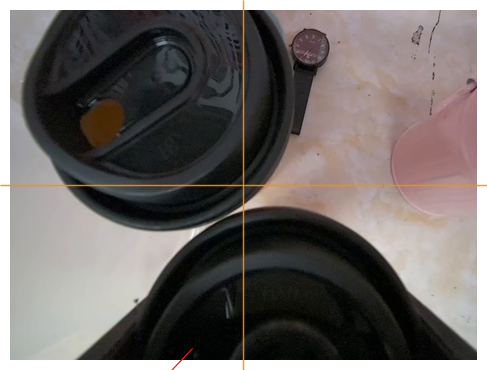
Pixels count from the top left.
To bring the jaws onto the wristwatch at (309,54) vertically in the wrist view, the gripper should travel 8 cm up.
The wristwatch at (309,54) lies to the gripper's right.
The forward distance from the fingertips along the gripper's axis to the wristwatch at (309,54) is 23 cm.
